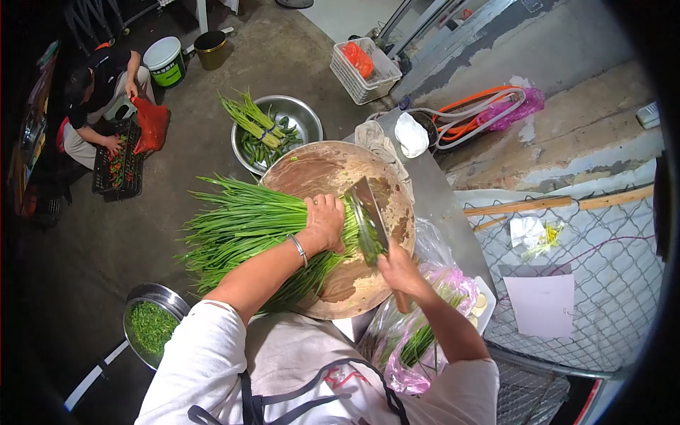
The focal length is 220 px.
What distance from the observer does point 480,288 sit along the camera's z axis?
71.4 centimetres

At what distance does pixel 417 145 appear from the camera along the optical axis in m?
0.715

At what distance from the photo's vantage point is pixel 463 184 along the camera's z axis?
3.058ft

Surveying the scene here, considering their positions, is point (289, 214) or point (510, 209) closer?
point (289, 214)

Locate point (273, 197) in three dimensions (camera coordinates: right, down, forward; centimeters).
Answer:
(-14.6, -2.3, 49.1)

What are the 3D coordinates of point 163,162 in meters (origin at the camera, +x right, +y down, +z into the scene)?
(-1.144, -0.299, 1.088)

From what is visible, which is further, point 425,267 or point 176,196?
point 176,196

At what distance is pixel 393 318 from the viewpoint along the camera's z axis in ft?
1.823

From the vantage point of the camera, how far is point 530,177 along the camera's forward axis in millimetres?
580

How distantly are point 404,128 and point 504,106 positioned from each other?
2.538 feet

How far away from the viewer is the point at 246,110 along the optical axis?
3.824 feet

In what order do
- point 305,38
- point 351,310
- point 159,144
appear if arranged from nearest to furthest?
1. point 351,310
2. point 159,144
3. point 305,38

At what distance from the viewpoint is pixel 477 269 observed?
85.7cm

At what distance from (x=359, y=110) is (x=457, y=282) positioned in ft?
4.806

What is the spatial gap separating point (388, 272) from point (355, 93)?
151.9 cm

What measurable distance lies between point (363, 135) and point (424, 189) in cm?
31.1

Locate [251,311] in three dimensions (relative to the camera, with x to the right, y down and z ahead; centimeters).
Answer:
(-11.8, 14.4, 26.3)

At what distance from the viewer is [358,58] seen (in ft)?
4.257

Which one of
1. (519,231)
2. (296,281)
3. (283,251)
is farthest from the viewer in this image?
(519,231)

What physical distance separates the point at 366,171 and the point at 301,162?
182mm

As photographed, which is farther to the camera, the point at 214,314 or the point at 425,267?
the point at 425,267

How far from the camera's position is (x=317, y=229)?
408 millimetres

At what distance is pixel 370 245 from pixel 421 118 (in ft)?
4.472
